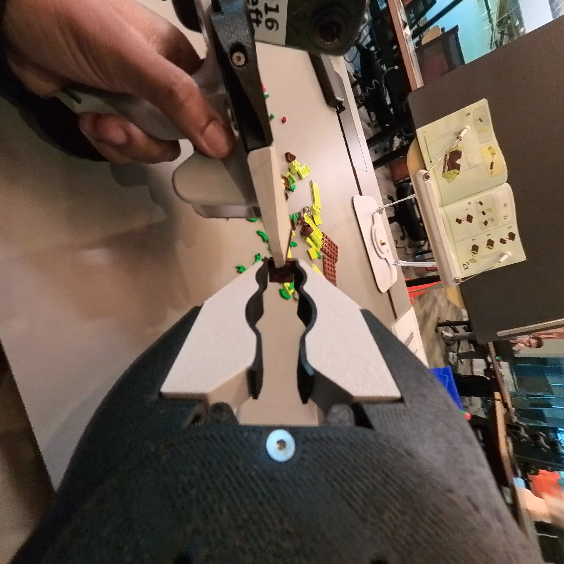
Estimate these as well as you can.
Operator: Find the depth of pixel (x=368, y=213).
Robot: Its depth is about 0.559 meters.
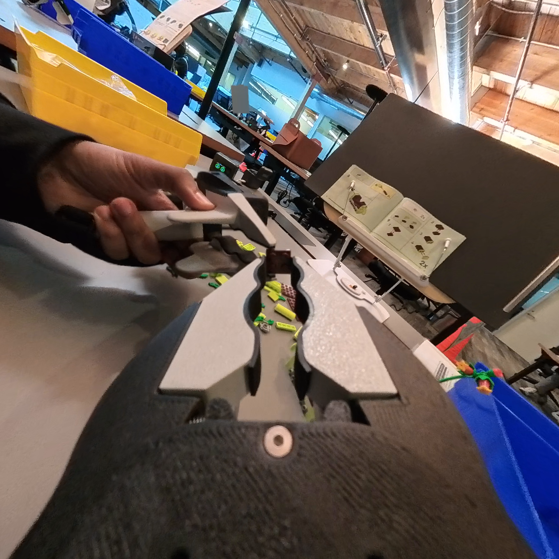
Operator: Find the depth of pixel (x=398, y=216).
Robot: Its depth is about 0.470 meters.
